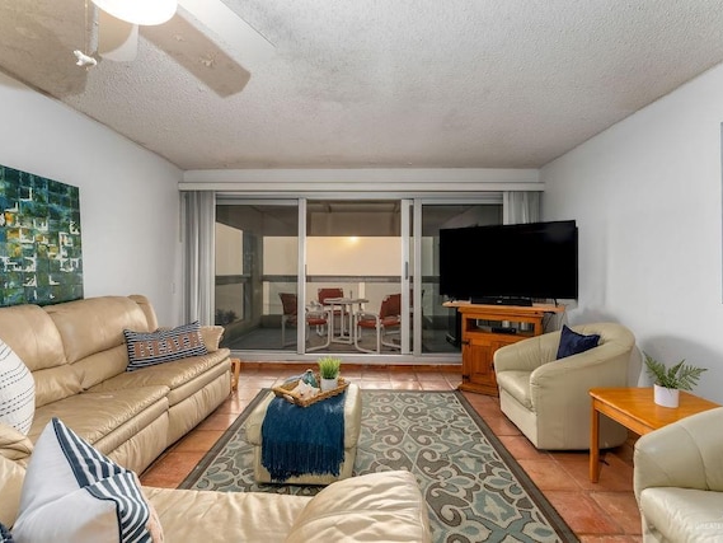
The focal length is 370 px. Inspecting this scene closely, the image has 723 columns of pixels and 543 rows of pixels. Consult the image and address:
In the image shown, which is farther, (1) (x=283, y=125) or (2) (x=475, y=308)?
(2) (x=475, y=308)

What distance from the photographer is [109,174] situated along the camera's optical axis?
3.26m

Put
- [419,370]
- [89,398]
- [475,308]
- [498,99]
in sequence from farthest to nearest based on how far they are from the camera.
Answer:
[419,370] > [475,308] > [498,99] > [89,398]

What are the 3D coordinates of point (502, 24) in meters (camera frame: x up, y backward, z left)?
(1.22, -1.82, -0.70)

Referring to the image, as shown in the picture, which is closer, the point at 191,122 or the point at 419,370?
the point at 191,122

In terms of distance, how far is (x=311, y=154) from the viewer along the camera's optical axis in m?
3.87

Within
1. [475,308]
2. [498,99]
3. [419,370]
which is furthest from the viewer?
[419,370]

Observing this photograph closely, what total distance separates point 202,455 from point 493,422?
7.20ft

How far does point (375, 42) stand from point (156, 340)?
2.65m

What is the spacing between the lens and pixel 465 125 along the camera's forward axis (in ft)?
10.1

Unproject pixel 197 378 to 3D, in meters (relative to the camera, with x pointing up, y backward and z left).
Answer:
(-0.82, -2.83, 1.26)

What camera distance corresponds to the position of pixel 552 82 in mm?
2374

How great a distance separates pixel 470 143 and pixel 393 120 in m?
0.95

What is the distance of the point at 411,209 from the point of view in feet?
15.0

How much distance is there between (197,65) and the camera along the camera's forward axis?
2098 millimetres

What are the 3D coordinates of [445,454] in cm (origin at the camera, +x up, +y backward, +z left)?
(-122, -246, -56)

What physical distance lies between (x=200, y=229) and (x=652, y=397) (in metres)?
4.45

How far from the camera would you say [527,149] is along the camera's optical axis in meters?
3.69

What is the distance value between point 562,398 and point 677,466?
1.01m

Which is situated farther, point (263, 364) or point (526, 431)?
point (263, 364)

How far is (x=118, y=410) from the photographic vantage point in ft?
6.64

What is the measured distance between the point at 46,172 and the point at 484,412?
390 centimetres

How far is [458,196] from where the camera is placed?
447 cm
